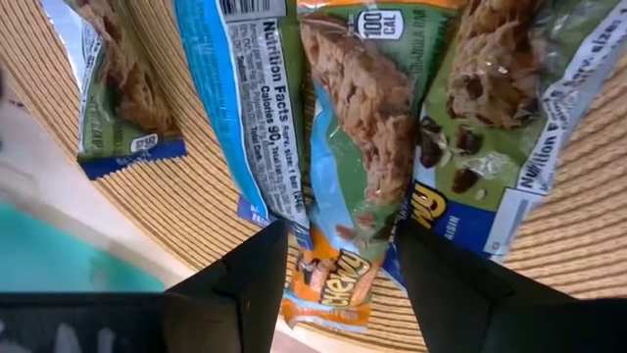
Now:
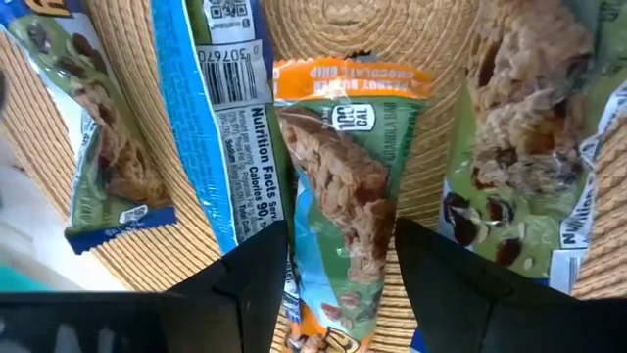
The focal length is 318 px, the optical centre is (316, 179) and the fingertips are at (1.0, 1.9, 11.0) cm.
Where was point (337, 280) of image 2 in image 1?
[353, 201]
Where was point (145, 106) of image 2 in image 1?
[150, 28]
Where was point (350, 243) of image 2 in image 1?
[369, 161]
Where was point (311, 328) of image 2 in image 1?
[323, 253]
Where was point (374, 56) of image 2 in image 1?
out of view
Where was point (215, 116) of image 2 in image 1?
[226, 27]
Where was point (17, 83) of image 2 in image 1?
[7, 6]
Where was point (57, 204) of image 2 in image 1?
[60, 141]
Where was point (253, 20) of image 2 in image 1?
out of view
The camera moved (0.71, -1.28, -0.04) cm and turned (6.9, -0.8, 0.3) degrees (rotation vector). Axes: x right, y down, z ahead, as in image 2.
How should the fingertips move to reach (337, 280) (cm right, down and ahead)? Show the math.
In image 1: (353, 201)
Lens distortion: small
With the camera's turn undone = (353, 201) rotated by (-6.9, 0.8, -0.3) degrees = (358, 240)
Shift in y = 240 - 280 = -40 px
Pixels from centre = 240 - 179 = 61 px
Depth = (focal length × move down - pixels from centre × move ahead) / shift = (318 × (-1.28) - 61 × (-0.04)) / (-40) = (-407.04 - (-2.44)) / (-40) = -404.6 / (-40) = 10.1 cm
Right of the camera = (x - centre x) × depth / focal length = (337 - 316) × 10.1 / 318 = 0.7 cm
Down from the camera = (y - centre y) × depth / focal length = (280 - 179) × 10.1 / 318 = 3.2 cm
Offset = (right, down, depth) - fingertips = (0.7, 3.2, 10.1) - (1.0, 1.9, 11.0) = (-0.3, 1.3, -0.9) cm
Between the fingers? yes
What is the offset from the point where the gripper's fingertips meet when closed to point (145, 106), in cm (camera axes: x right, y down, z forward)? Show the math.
In image 1: (150, 28)
Lens distortion: small
With the camera's turn undone = (150, 28) rotated by (-6.9, 0.8, -0.3) degrees = (163, 74)
Shift in y = 74 - 106 = -32 px
Pixels from centre = 74 - 179 = -105 px
Depth = (focal length × move down - pixels from centre × move ahead) / shift = (318 × (-1.28) - (-105) × (-0.04)) / (-32) = (-407.04 - 4.2) / (-32) = -411.24 / (-32) = 12.9 cm
Right of the camera = (x - centre x) × depth / focal length = (145 - 316) × 12.9 / 318 = -6.9 cm
Down from the camera = (y - centre y) × depth / focal length = (106 - 179) × 12.9 / 318 = -3.0 cm
Offset = (right, down, depth) - fingertips = (-6.9, -3.0, 12.9) - (1.0, 1.9, 11.0) = (-7.9, -4.9, 1.9) cm
Between the fingers? no
